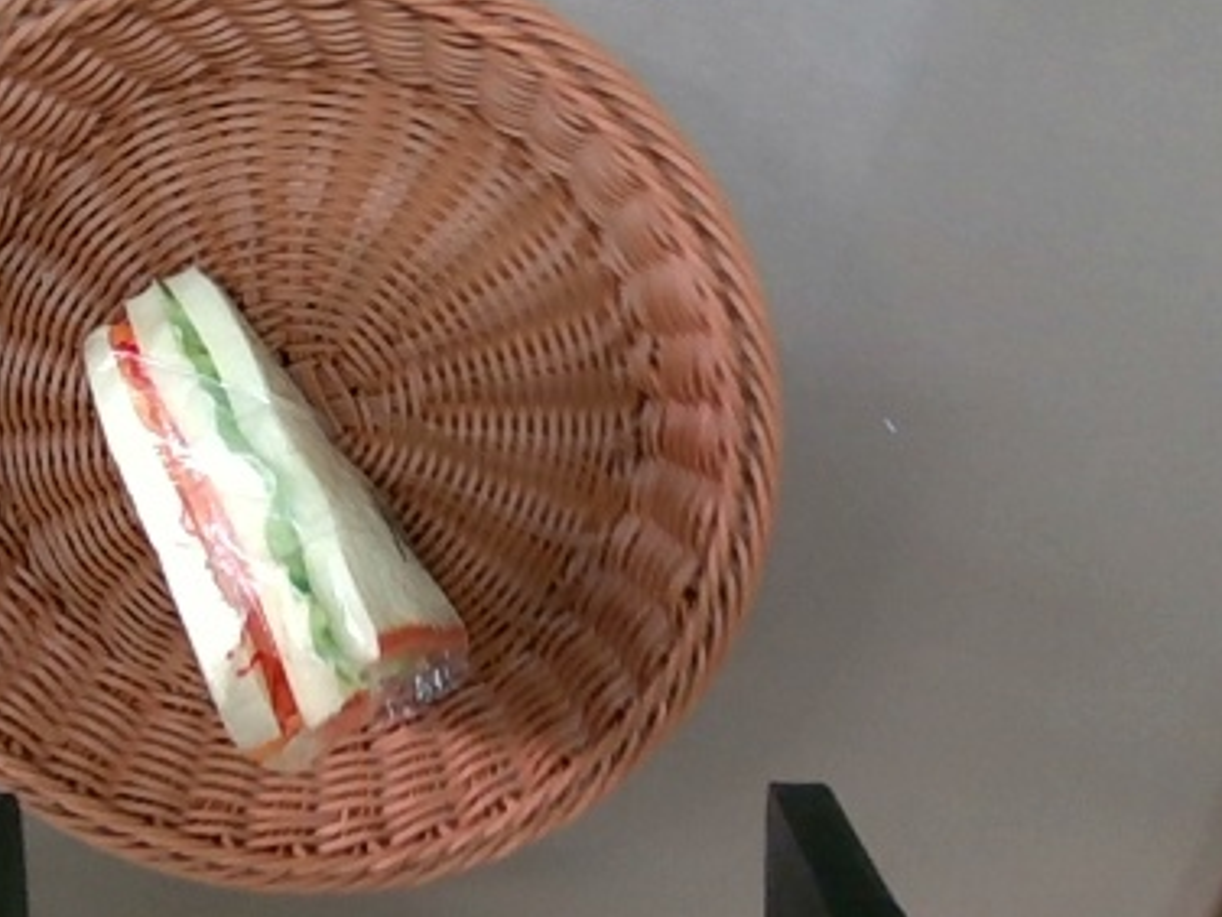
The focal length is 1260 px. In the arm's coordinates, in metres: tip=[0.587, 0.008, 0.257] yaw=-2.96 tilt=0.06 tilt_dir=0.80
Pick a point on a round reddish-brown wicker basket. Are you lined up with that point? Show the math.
Round reddish-brown wicker basket: pixel (495, 268)
Spot straight below the gripper: (474, 356)
Gap right in the picture ≈ 0.006 m
Gap up in the picture ≈ 0.027 m
Picture right, in the arm's axes = (cos(yaw), sin(yaw)) = (cos(-2.96), sin(-2.96)) = (-0.984, -0.181)
Picture up, in the arm's axes = (-sin(yaw), cos(yaw)) = (0.181, -0.984)
Move = gap right × picture right + gap up × picture up = 0.006 × (-0.984, -0.181) + 0.027 × (0.181, -0.984) = (-0.001, -0.028) m
Goal = tip + move = (0.587, 0.008) + (-0.001, -0.028) = (0.586, -0.020) m
Length of the move = √((-0.001)² + (-0.028)²) = 0.028 m
Lined up (within 0.02 m)? 0.028 ≥ 0.02, so no
